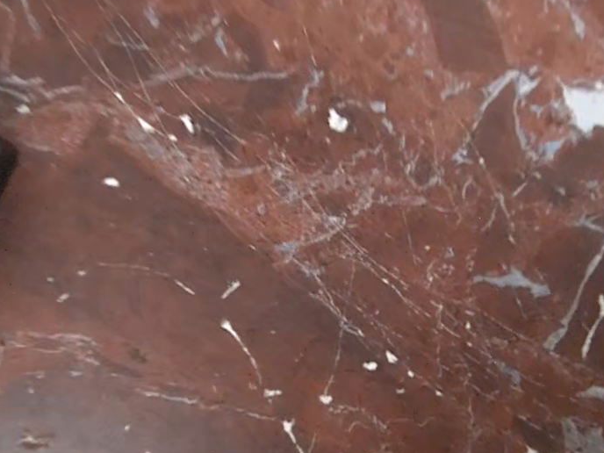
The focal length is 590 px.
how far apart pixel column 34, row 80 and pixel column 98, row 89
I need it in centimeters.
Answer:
The estimated distance from pixel column 98, row 89 to pixel column 34, row 80 is 1.7 cm.
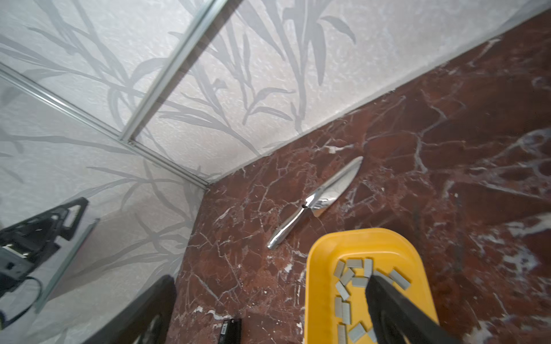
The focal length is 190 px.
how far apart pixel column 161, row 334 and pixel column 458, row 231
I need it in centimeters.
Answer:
The estimated distance from pixel column 458, row 231 to pixel column 161, row 334 is 36.9 cm.
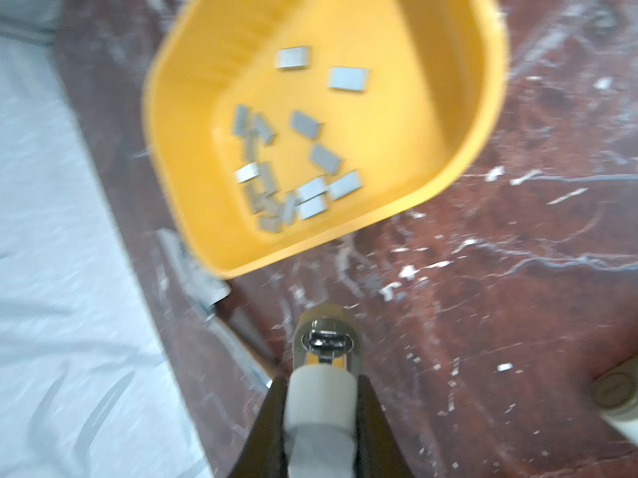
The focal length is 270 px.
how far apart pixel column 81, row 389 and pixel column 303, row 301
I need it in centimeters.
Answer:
The estimated distance from pixel column 303, row 301 to pixel column 81, row 389 is 43.5 cm.
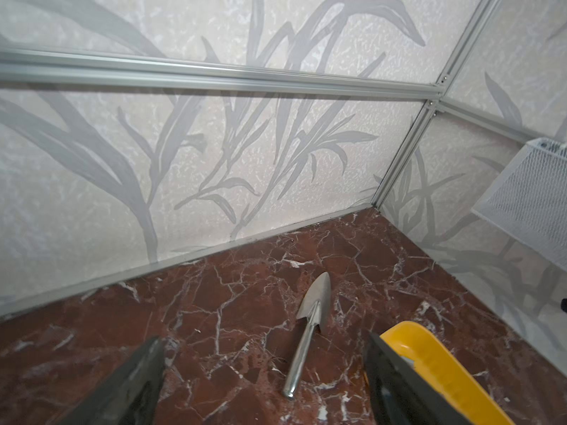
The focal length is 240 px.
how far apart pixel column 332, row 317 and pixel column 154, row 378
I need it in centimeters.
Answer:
The estimated distance from pixel column 154, row 378 to pixel column 332, row 317 is 51.7 cm.
